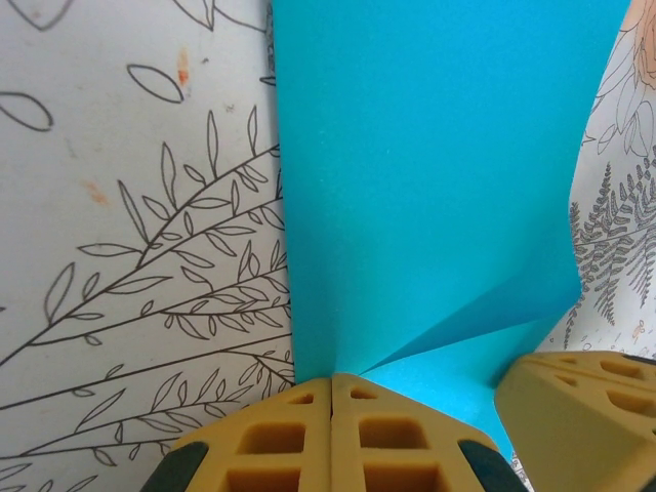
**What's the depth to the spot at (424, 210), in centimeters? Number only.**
9.0

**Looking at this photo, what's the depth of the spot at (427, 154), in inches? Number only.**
3.3

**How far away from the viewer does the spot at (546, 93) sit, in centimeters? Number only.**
9.9

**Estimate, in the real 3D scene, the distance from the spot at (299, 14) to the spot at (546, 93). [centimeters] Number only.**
7.1

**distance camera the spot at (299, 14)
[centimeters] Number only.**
6.0

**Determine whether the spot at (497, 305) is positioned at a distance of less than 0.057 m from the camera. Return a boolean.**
false

